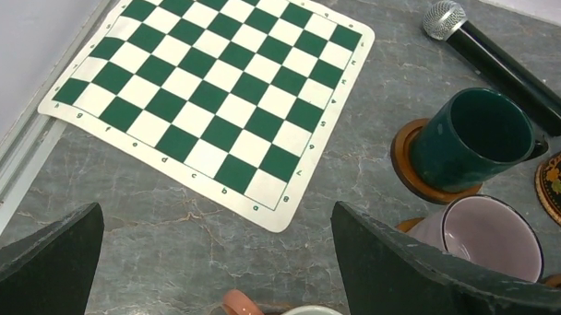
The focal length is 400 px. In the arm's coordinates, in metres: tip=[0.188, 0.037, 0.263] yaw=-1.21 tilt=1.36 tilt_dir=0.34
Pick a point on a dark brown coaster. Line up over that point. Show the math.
Dark brown coaster: at (436, 196)
Spot straight below the gripper: (192, 306)
Gap right in the picture ≈ 0.268 m
Gap up in the picture ≈ 0.116 m
Picture right, in the arm's axes = (cos(yaw), sin(yaw)) = (cos(-1.21), sin(-1.21)) = (0.353, -0.936)
Picture up, in the arm's axes = (-sin(yaw), cos(yaw)) = (0.936, 0.353)
Move = gap right × picture right + gap up × picture up = 0.268 × (0.353, -0.936) + 0.116 × (0.936, 0.353) = (0.203, -0.210) m
New position = tip + move = (0.188, 0.037) + (0.203, -0.210) = (0.391, -0.173) m
Length of the move = √(0.203² + (-0.210)²) = 0.292 m
Lined up before the move (within 0.02 m)? 0.292 ≥ 0.02, so no
